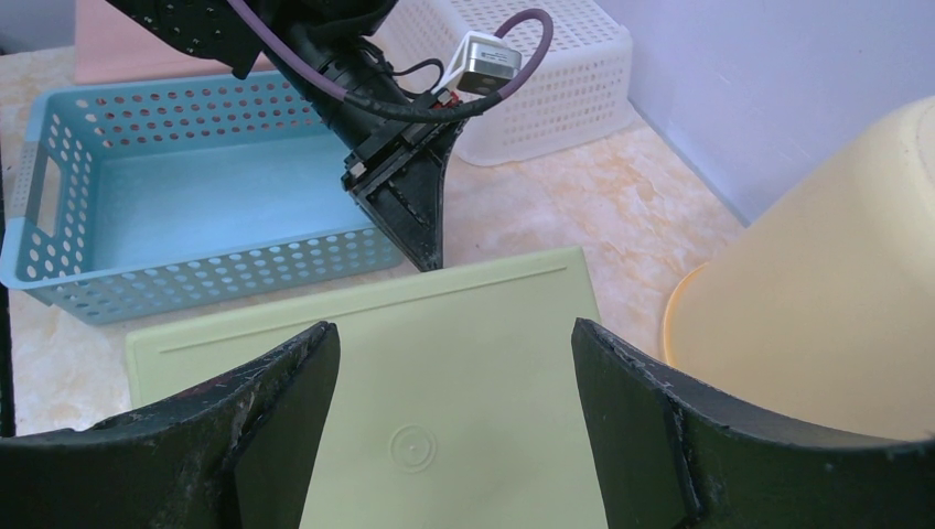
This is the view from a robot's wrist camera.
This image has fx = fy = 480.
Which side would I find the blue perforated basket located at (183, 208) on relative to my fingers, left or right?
left
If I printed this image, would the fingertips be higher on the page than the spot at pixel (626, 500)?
yes
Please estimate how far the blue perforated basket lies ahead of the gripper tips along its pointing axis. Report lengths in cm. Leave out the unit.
26.6
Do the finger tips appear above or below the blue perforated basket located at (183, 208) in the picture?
below
